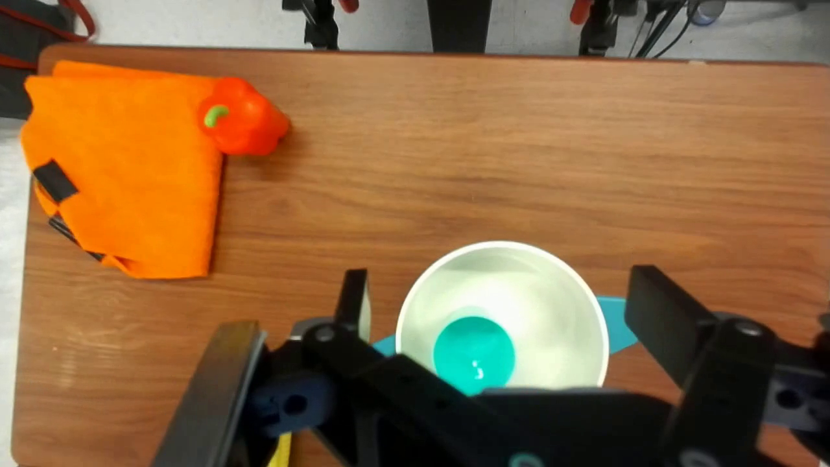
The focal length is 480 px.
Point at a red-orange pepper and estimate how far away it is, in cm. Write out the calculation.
Location: (243, 122)
Edge pixels: (217, 148), (263, 96)
Size in pixels = sqrt((263 - 217)**2 + (148 - 96)**2) = 69 px
Physical size ~ 4.6 cm
Distance = focal length * physical size / size in pixels = 480 * 4.6 / 69 = 32.0 cm
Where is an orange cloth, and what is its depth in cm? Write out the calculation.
Location: (111, 124)
Edge pixels: (107, 264), (130, 69)
Size in pixels = sqrt((130 - 107)**2 + (264 - 69)**2) = 196 px
Physical size ~ 15.4 cm
Distance = focal length * physical size / size in pixels = 480 * 15.4 / 196 = 37.7 cm
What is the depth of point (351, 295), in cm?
13.8
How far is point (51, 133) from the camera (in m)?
0.367
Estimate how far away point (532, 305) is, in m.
0.346
